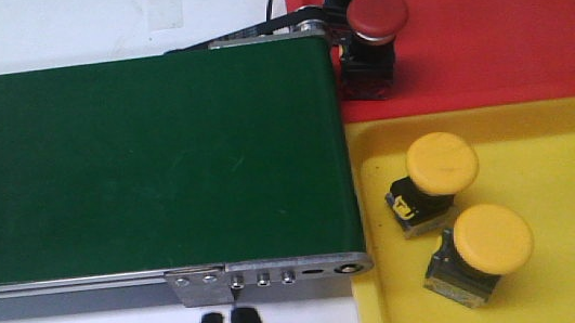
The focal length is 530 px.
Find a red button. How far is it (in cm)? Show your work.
Position in the image: (376, 13)
Edge pixels: (347, 14), (407, 14)
Apparent span = 407 − 347 = 60 px
True span ≈ 3.7 cm
Distance = focal length × true span / apparent span = 530 × 3.7 / 60 = 32.7 cm
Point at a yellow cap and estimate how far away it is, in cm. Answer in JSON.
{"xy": [494, 241], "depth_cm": 27.5}
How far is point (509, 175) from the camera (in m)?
0.368
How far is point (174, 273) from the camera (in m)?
0.292
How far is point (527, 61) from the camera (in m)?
0.405
